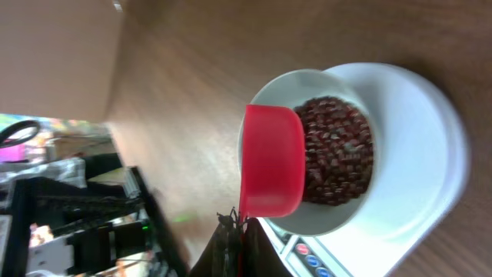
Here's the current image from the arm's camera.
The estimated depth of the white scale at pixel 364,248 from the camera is 20.4 centimeters.
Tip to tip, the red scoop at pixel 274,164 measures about 5.3 centimeters.
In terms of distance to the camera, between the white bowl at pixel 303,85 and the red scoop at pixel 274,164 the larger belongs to the white bowl.
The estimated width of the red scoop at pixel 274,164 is 2.9 centimeters.
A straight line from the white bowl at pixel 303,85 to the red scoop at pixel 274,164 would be 10.9 centimeters long.
